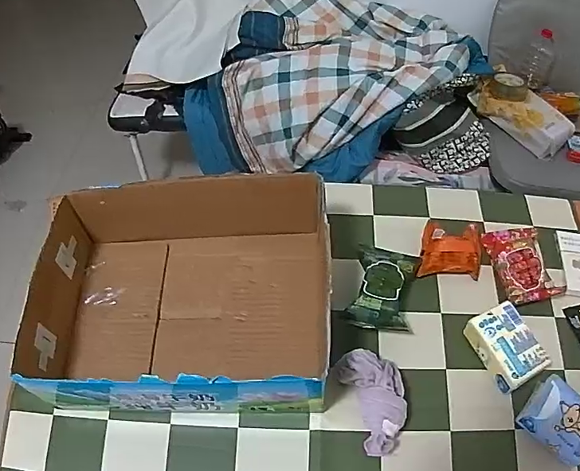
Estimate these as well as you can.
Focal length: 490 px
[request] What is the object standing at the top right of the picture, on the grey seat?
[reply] A clear bottle with a red cap
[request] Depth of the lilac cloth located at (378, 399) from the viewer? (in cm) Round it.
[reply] ~48cm
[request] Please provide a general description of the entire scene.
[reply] An open, empty cardboard box rests on a green and white checkered surface, with several colourful packets and a bundled piece of fabric to its right. Behind the surface, seats hold a heap of fabrics, including a plaid one, along with a clear bottle and other items.
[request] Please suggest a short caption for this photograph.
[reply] Empty box beside assorted packets
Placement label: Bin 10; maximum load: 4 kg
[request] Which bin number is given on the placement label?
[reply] The placement label gives Bin 10.
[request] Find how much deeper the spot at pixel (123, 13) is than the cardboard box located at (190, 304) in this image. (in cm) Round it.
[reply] ~207cm
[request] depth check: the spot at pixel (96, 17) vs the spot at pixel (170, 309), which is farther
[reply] The spot at pixel (96, 17)
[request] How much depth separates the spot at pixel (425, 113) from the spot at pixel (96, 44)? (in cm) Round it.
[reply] ~131cm
